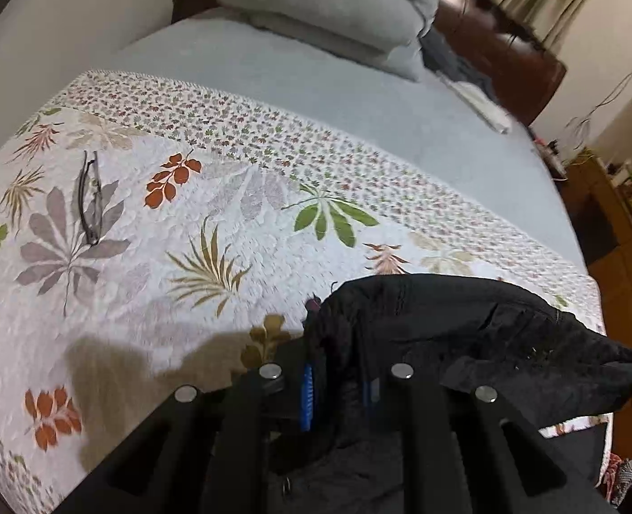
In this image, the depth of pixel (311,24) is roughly 0.608 m.
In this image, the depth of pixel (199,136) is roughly 0.366 m.
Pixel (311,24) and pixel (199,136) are 0.584 m apart.
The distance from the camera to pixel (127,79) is 0.362 m.
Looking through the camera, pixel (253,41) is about 0.579 m away.
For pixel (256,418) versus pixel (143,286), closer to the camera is pixel (256,418).
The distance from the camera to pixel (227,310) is 0.270 m.
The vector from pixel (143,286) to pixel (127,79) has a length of 0.439 m.
